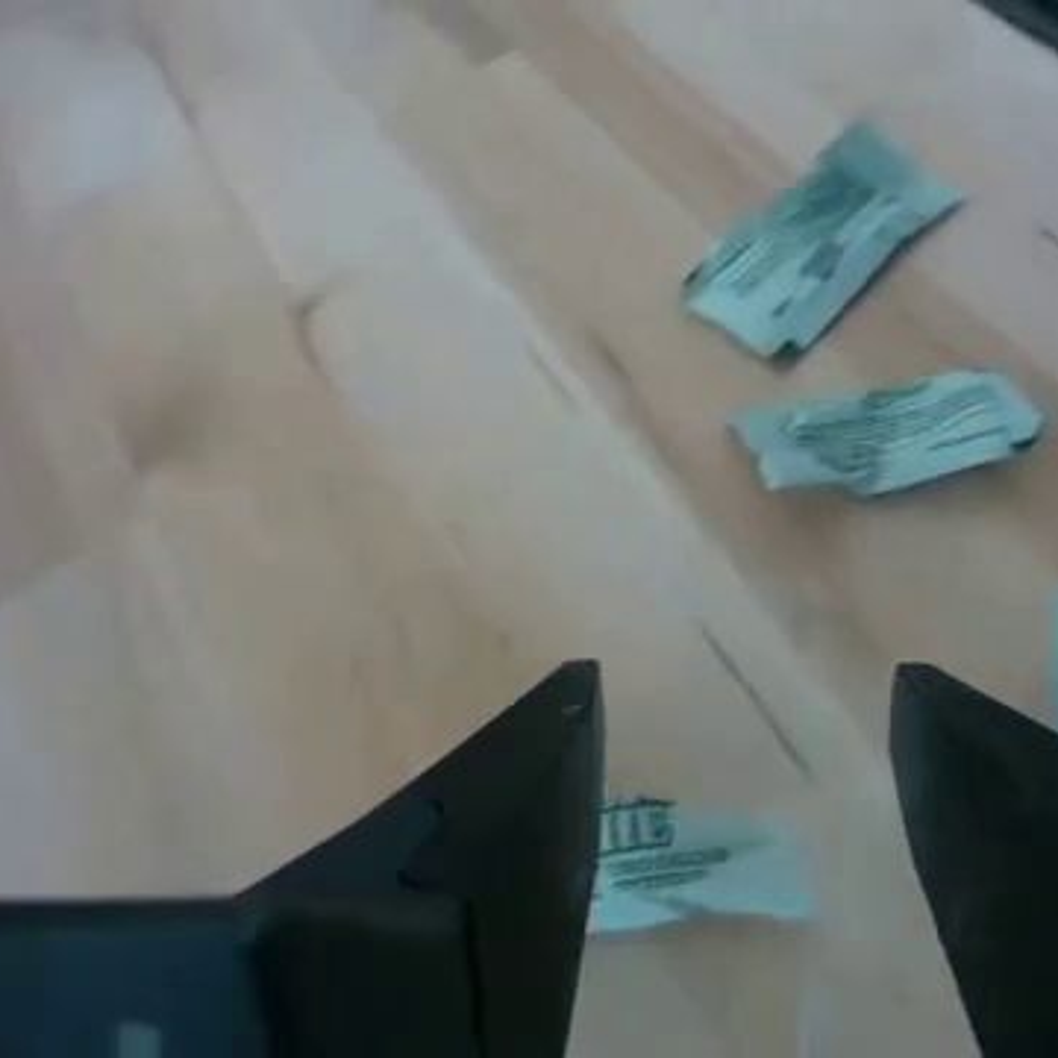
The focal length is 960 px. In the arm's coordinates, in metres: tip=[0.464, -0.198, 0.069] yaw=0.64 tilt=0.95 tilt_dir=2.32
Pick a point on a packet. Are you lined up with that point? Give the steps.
Packet: pixel (686, 865)
Going straight down, the gripper lands at: (775, 833)
Error right in the picture ≈ -0.014 m
Error up in the picture ≈ -0.007 m
Picture right, in the arm's axes = (cos(yaw), sin(yaw)) = (cos(0.64), sin(0.64)) = (0.802, 0.597)
Picture up, in the arm's axes = (-sin(yaw), cos(yaw)) = (-0.597, 0.802)
Move = error right × picture right + error up × picture up = -0.014 × (0.802, 0.597) + (-0.007) × (-0.597, 0.802) = (-0.007, -0.014) m
Goal = tip + move = (0.464, -0.198) + (-0.007, -0.014) = (0.457, -0.212) m
Length of the move = √((-0.007)² + (-0.014)²) = 0.016 m
Lined up (within 0.02 m)? 0.016 < 0.02, so yes
